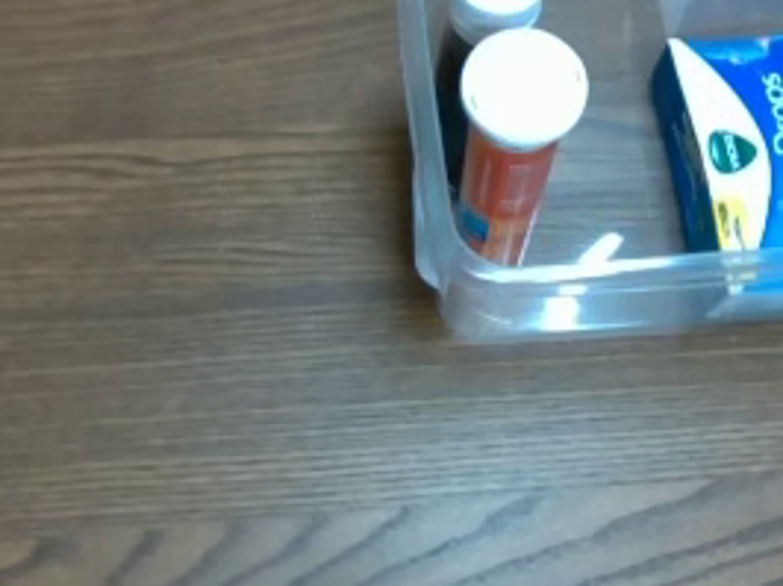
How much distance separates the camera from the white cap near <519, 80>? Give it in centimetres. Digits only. 25.8
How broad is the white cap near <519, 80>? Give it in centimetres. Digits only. 3.4
